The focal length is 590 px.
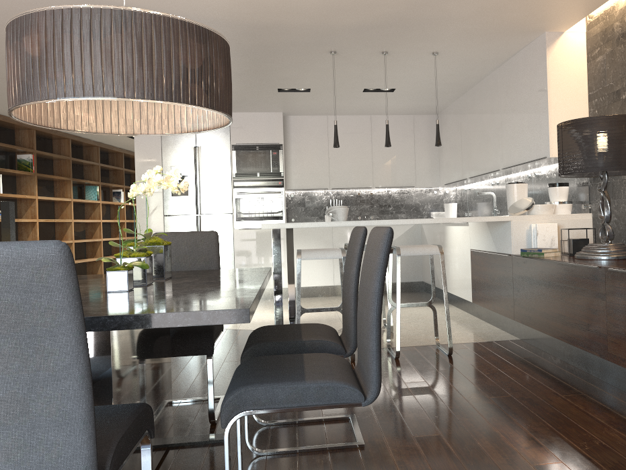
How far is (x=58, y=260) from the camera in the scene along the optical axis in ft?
4.16

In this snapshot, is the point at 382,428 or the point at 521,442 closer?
the point at 521,442

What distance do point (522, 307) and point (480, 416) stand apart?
1795mm

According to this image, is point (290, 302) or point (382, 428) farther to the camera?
point (290, 302)

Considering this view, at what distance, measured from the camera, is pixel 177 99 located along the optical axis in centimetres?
210

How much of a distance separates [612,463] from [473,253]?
3.56 metres

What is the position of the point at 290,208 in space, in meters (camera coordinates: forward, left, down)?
(8.58, 0.31, -0.39)

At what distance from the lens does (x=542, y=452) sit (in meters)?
2.39

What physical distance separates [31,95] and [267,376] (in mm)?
1210

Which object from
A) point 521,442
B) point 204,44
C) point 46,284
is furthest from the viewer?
point 521,442

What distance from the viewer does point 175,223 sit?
26.1 ft

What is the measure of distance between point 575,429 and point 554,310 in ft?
4.60

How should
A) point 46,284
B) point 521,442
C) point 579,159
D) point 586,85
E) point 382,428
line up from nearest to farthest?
point 46,284 → point 521,442 → point 382,428 → point 579,159 → point 586,85

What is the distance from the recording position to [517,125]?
209 inches

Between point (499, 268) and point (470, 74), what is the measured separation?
223 cm

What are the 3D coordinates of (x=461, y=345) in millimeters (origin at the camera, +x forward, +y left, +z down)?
(4526, -1153, 864)

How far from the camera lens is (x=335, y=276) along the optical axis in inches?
316

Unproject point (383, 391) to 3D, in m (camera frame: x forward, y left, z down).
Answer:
(3.42, -0.41, 0.91)

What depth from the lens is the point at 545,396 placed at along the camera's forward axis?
314 cm

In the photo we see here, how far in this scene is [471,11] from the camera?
4189mm

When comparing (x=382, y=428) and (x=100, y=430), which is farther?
(x=382, y=428)

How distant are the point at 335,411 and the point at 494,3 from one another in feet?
9.66

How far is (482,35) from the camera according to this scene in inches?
186
